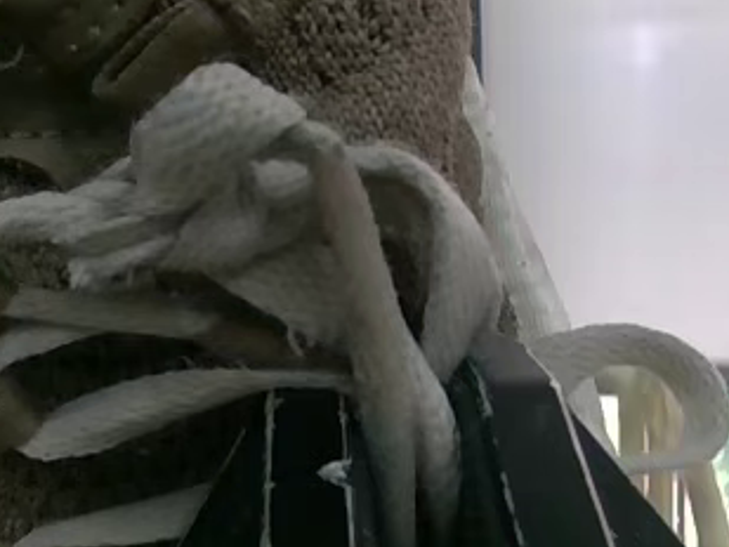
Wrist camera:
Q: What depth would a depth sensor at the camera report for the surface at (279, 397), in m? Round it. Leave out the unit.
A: 0.08
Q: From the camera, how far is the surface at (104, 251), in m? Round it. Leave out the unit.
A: 0.08
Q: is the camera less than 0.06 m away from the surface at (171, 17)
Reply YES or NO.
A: NO
